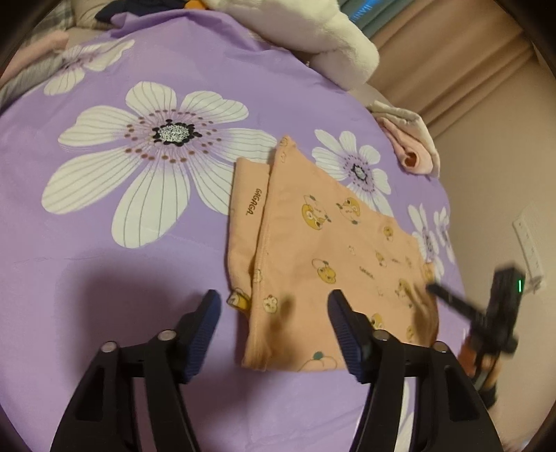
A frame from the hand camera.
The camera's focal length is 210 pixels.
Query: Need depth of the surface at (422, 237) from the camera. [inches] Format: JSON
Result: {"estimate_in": 17.5}
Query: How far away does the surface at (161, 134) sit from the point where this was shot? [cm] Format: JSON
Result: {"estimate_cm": 17.4}
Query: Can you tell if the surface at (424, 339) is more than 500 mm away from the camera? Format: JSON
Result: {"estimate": false}
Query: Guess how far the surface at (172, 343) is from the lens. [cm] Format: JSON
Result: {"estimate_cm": 6.9}
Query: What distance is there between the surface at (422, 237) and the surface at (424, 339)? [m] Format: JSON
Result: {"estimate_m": 0.293}
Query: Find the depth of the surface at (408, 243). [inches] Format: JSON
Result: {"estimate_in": 13.9}
